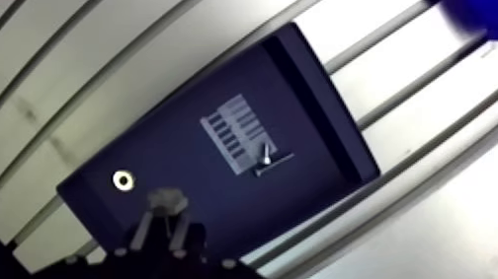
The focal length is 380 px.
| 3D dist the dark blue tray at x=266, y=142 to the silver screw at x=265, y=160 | 13 millimeters |
